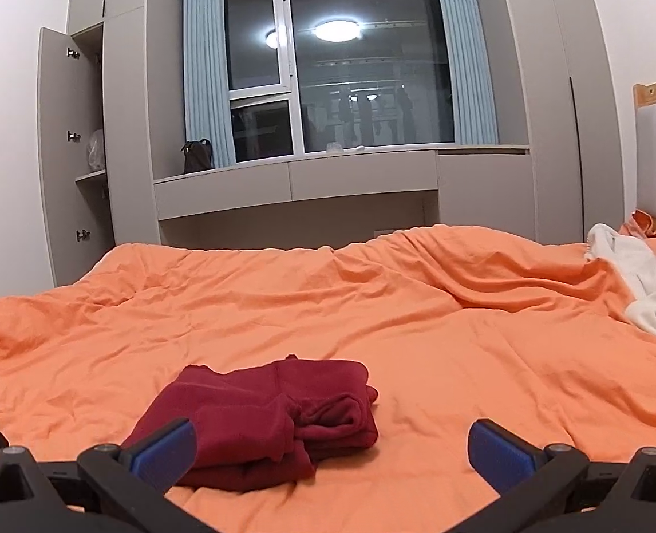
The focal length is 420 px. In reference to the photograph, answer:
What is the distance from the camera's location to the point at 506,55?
6.352ft

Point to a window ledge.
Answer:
[299, 174]

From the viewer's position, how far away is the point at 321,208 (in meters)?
2.25

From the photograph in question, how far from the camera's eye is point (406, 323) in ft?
2.78

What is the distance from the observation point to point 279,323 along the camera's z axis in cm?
90.7

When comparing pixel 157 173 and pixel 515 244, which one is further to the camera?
pixel 157 173

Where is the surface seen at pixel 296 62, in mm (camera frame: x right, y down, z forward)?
(-207, -1377, 2616)

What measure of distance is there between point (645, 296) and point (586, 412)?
39.4 cm

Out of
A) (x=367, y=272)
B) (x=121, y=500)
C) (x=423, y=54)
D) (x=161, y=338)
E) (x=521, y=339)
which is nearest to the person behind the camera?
(x=121, y=500)

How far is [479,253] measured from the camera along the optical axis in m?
0.98

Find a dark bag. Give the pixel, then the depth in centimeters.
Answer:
(197, 156), 217.9 centimeters

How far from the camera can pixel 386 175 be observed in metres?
1.95

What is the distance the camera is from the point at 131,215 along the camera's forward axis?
81.31 inches

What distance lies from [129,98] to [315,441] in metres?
2.19

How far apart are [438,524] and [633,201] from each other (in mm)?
2191

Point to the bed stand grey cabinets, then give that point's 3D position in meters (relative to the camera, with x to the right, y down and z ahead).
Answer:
[88,151], at (-1.410, -0.721, 2.182)

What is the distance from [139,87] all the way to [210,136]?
0.57m

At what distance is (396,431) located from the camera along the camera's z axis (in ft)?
1.46

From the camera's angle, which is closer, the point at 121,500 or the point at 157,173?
the point at 121,500

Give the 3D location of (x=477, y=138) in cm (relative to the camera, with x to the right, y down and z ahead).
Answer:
(85.6, -76.1, 229.9)
